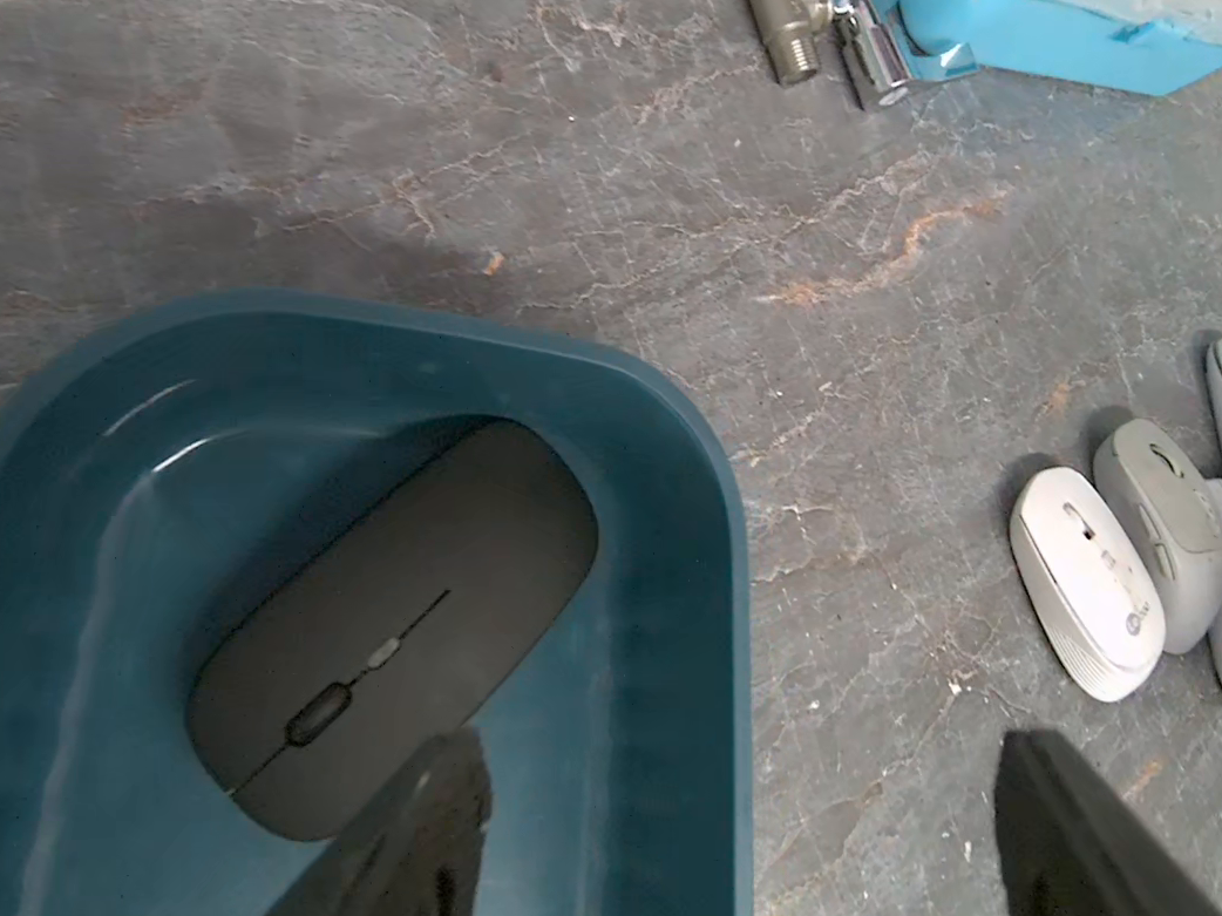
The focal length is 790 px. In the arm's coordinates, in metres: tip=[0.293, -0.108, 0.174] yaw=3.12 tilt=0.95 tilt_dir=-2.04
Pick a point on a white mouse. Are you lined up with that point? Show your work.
White mouse: at (1087, 583)
Spot straight below the gripper: (440, 708)
Gap right in the picture ≈ 0.262 m
Gap up in the picture ≈ 0.040 m
Picture right, in the arm's axes = (cos(yaw), sin(yaw)) = (cos(3.12), sin(3.12)) = (-1.000, 0.022)
Picture up, in the arm's axes = (-sin(yaw), cos(yaw)) = (-0.022, -1.000)
Move = gap right × picture right + gap up × picture up = 0.262 × (-1.000, 0.022) + 0.040 × (-0.022, -1.000) = (-0.263, -0.034) m
Goal = tip + move = (0.293, -0.108) + (-0.263, -0.034) = (0.030, -0.142) m
Length of the move = √((-0.263)² + (-0.034)²) = 0.265 m
Lined up (within 0.02 m)? 0.265 ≥ 0.02, so no
